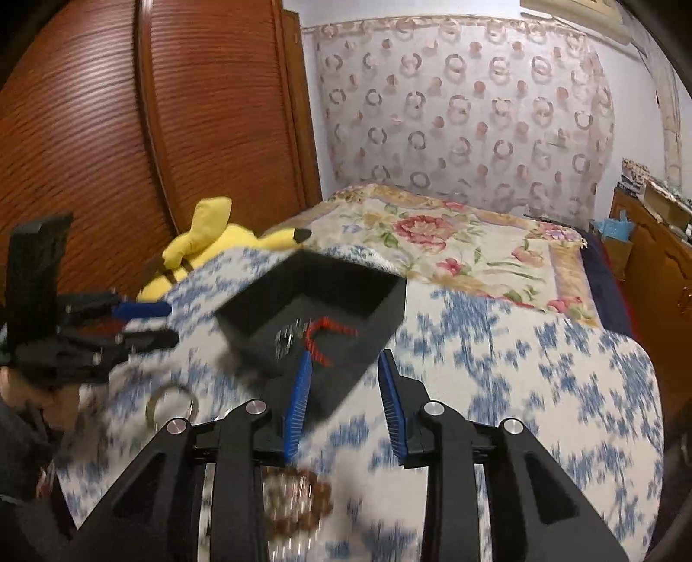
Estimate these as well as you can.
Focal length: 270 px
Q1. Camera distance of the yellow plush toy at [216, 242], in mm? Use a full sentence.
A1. The camera sees the yellow plush toy at [216, 242] at a depth of 657 mm.

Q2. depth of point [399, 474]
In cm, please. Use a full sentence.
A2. In this image, the depth of point [399, 474] is roughly 14.9 cm.

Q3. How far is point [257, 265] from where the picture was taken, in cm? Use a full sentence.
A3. In this image, the depth of point [257, 265] is roughly 39.4 cm.

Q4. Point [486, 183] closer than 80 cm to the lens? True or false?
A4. false

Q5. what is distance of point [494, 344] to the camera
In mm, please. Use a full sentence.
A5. Point [494, 344] sits 223 mm from the camera.

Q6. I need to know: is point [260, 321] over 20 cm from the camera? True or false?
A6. true

